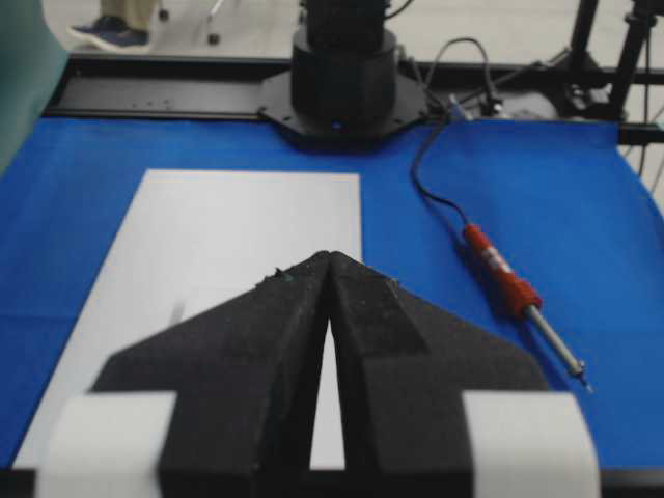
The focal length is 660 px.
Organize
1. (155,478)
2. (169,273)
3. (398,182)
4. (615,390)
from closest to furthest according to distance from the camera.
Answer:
1. (155,478)
2. (615,390)
3. (169,273)
4. (398,182)

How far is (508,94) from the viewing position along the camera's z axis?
86.2 centimetres

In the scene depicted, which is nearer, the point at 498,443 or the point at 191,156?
the point at 498,443

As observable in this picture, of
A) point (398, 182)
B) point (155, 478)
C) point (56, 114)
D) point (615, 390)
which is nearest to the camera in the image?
point (155, 478)

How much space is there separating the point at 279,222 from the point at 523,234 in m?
0.233

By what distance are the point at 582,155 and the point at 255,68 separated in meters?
0.445

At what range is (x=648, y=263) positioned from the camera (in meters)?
0.596

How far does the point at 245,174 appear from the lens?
71.1 cm

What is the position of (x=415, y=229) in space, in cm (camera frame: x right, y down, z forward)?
(9.1, -1.4, 63.2)

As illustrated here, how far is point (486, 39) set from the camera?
4.548ft

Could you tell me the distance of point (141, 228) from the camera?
0.624 metres

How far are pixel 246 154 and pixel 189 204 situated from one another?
119 millimetres

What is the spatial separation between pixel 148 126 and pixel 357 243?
34.2 centimetres

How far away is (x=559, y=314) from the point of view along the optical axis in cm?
54.0

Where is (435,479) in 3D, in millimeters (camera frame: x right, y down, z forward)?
(11, 23, 63)

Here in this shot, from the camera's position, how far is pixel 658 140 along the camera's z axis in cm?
78.4

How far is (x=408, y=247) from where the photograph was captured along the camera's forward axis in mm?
609

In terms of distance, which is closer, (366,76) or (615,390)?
(615,390)

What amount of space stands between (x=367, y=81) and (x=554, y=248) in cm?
27.8

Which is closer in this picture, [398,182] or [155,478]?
[155,478]

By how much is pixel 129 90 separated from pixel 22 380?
0.513 metres

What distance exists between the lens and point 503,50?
133.3 centimetres

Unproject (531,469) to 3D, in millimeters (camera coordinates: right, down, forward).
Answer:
(20, 22, 63)
